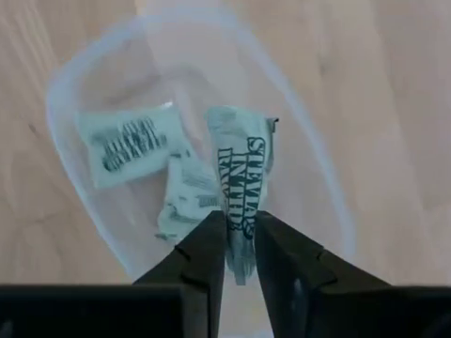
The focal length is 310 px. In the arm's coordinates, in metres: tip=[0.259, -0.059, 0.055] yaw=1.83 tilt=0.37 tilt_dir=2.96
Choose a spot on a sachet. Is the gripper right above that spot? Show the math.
Sachet: pixel (237, 230)
Where the gripper would land: (237, 221)
Error right in the picture ≈ -0.001 m
Error up in the picture ≈ -0.002 m
Picture right, in the arm's axes = (cos(yaw), sin(yaw)) = (cos(1.83), sin(1.83)) = (-0.256, 0.967)
Picture up, in the arm's axes = (-sin(yaw), cos(yaw)) = (-0.967, -0.256)
Move = error right · picture right + error up · picture up = -0.001 · (-0.256, 0.967) + (-0.002) · (-0.967, -0.256) = (0.002, 0.000) m
New position = tip + move = (0.259, -0.059) + (0.002, 0.000) = (0.261, -0.059) m
Length of the move = √(0.002² + 0.000²) = 0.002 m
Lined up (within 0.02 m)? 0.002 < 0.02, so yes
